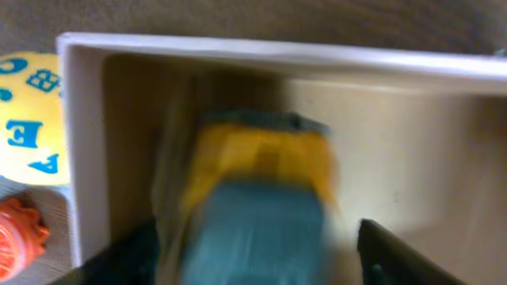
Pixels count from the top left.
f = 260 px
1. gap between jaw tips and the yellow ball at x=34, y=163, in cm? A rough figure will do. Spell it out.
ten centimetres
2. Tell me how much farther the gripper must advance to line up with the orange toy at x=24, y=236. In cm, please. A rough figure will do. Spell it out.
five centimetres
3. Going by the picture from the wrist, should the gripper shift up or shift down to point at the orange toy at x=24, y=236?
down
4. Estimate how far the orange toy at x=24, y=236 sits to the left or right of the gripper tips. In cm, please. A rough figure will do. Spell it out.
left: fifteen centimetres
